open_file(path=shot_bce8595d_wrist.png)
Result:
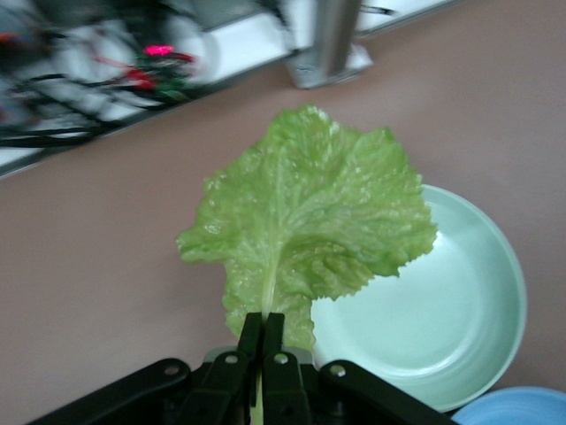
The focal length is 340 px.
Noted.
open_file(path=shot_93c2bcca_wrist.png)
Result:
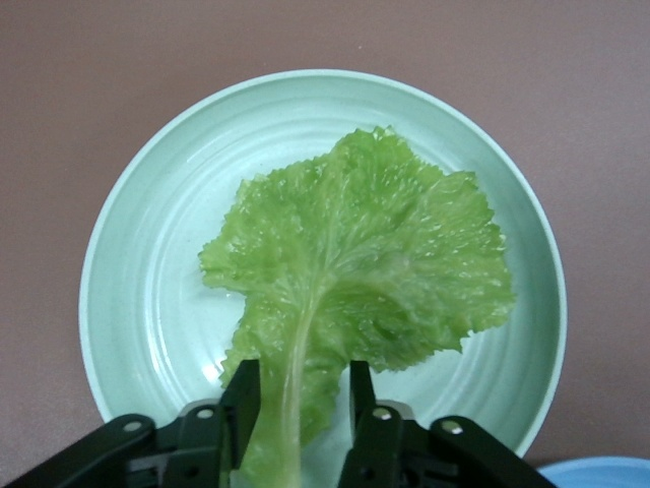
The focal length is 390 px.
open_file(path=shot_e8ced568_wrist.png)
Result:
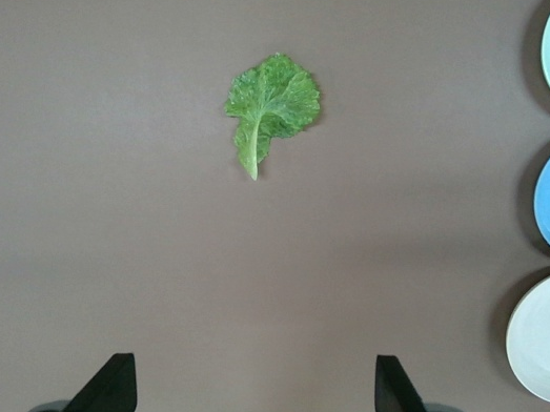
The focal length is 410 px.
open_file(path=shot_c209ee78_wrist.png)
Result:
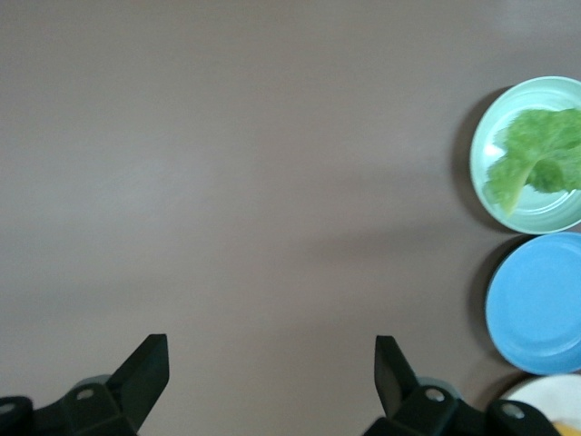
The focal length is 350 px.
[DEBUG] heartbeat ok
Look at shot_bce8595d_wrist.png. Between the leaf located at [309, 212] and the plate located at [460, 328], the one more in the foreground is the leaf.
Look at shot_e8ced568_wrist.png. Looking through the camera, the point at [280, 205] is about 0.61 meters away.
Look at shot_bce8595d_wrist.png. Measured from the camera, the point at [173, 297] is 0.33 meters away.
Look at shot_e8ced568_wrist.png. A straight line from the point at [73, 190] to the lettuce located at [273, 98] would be 0.34 meters long.
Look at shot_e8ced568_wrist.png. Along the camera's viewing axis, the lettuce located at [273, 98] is 0.57 meters out.
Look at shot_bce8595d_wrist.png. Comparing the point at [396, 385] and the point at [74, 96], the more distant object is the point at [74, 96].
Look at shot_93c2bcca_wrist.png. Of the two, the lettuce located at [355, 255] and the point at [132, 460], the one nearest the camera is the point at [132, 460].
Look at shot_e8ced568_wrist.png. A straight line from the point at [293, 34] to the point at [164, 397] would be 0.61 meters long.
